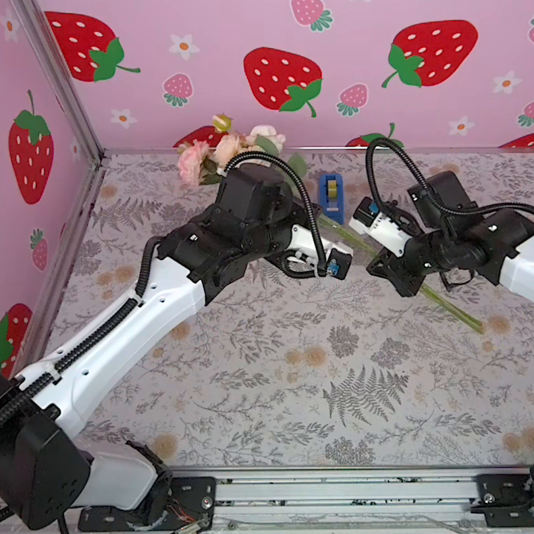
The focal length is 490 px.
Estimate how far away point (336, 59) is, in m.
1.08
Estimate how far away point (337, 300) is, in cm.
97.5
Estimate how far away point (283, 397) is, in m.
0.86
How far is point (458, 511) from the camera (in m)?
0.75
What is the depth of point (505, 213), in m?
0.59
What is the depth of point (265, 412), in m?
0.84
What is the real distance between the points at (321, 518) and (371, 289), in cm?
40.3
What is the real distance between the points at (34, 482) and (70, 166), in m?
0.92
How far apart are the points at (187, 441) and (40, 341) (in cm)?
36.1
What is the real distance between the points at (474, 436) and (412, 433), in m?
0.10
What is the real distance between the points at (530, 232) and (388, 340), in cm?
43.4
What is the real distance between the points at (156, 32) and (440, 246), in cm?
74.4
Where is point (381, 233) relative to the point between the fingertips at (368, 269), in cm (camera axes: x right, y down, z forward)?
0.9, -6.4, -8.5
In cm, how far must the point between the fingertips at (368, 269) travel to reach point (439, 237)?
17.3
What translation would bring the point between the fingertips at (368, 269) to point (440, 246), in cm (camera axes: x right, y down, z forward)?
7.7, -5.2, -15.0
